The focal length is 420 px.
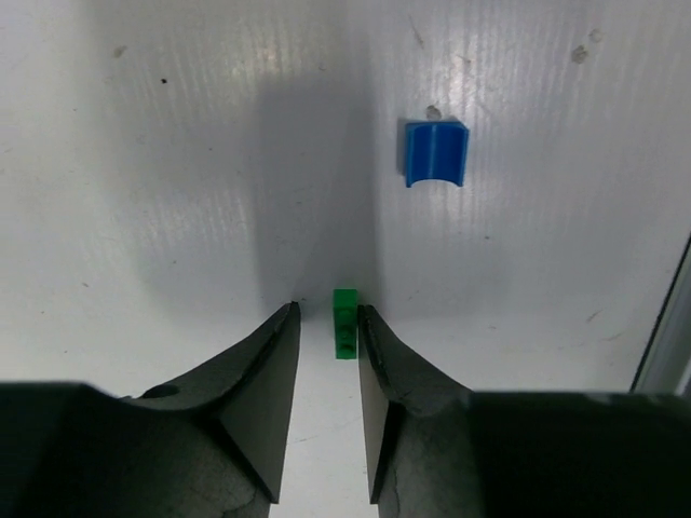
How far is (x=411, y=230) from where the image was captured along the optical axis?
0.134 meters

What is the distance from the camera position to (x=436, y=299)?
14.8 cm

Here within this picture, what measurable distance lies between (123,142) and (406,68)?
8.2 cm

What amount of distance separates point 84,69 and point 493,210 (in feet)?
0.400

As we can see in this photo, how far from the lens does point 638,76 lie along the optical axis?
109 mm

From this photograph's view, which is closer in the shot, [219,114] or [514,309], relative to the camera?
[219,114]

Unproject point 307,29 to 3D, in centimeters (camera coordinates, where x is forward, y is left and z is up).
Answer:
(10.5, 0.9, 5.8)

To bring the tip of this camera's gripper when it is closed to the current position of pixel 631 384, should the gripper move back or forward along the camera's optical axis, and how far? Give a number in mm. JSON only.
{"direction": "forward", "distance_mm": 19}

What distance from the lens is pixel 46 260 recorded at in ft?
0.468

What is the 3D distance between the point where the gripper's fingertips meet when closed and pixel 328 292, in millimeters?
7

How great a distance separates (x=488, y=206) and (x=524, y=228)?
0.015 meters

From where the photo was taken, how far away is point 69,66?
0.363 feet

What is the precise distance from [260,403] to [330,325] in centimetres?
7.2

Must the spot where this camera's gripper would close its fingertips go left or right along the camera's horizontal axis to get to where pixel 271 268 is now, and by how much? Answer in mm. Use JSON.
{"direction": "left", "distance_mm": 18}

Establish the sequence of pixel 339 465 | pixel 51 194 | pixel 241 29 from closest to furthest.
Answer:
pixel 241 29 → pixel 51 194 → pixel 339 465

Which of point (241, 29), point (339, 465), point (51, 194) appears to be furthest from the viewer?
point (339, 465)

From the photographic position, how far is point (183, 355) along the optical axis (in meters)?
0.164

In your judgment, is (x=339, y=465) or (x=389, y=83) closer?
(x=389, y=83)

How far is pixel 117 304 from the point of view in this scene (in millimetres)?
152

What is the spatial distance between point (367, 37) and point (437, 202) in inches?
1.98

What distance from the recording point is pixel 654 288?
0.144 meters

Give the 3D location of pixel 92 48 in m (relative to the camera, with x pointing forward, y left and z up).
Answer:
(0.108, 0.065, 0.055)

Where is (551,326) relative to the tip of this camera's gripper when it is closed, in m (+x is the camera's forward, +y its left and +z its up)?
(0.004, -0.081, -0.006)

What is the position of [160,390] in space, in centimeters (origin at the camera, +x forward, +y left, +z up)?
(7.3, 3.2, -2.2)

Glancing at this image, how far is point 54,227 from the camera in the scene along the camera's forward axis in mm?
136

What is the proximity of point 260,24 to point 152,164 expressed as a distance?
0.051 meters

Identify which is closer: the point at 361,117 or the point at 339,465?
the point at 361,117
